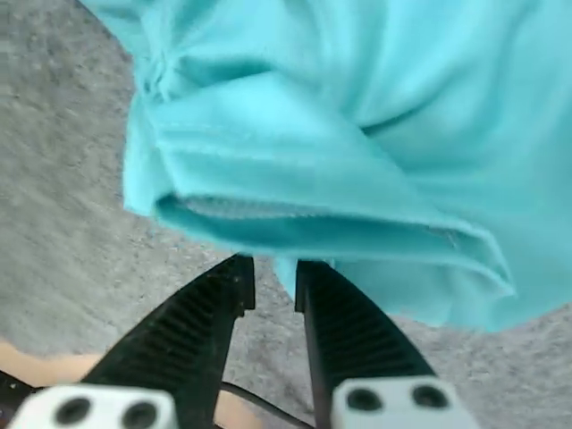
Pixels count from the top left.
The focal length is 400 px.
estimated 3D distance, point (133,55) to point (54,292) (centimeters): 11.3
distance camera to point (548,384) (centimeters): 18.7
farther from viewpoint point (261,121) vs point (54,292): point (54,292)
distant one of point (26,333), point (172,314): point (26,333)
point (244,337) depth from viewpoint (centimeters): 18.2
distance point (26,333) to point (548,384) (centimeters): 24.4
